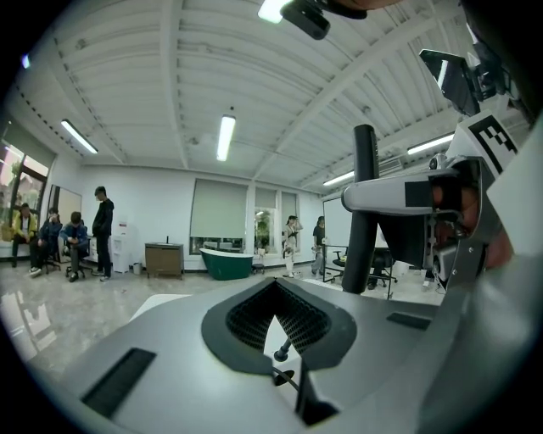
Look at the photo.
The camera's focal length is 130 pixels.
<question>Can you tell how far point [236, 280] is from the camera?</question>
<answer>approximately 2597 mm</answer>
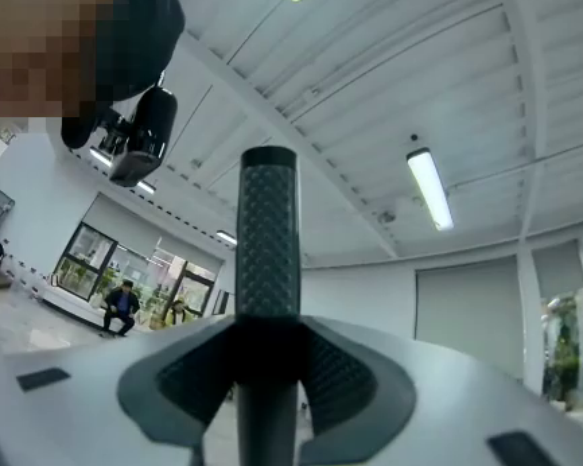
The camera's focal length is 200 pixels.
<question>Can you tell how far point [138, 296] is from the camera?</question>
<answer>approximately 3593 mm</answer>
